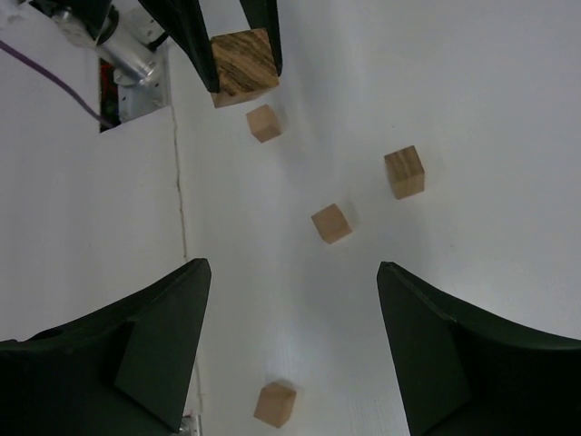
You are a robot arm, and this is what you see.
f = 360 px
### For alignment with the small light-brown wood block at column 406, row 174, would you move the gripper left or right? Reply in plain English.
Relative to the gripper, the small light-brown wood block at column 406, row 174 is on the right.

### Quick check: fingertips to the small light-brown wood block at column 406, row 174, along the approach axis, how far, in centimetres? Reply in plain English.
Along the gripper's pointing direction, the small light-brown wood block at column 406, row 174 lies ahead of the fingertips by 16.8 centimeters.

